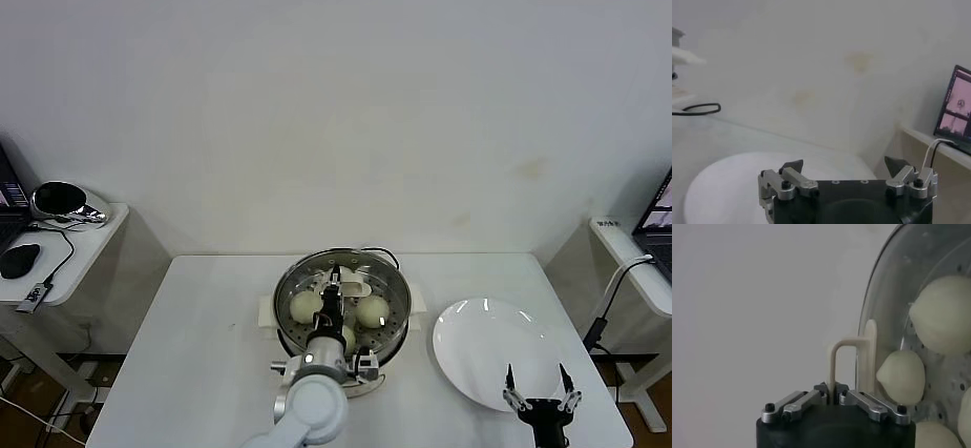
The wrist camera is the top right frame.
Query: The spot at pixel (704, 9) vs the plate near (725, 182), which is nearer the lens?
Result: The plate near (725, 182).
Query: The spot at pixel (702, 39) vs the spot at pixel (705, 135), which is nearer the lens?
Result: The spot at pixel (705, 135).
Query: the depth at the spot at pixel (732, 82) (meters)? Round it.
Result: 0.66 metres.
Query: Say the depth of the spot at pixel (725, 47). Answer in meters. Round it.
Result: 0.64 metres.
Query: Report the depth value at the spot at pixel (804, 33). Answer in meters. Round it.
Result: 0.66 metres.
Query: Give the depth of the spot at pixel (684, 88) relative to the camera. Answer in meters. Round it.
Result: 0.64 metres.
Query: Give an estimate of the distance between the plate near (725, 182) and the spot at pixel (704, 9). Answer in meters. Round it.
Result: 0.54 metres.
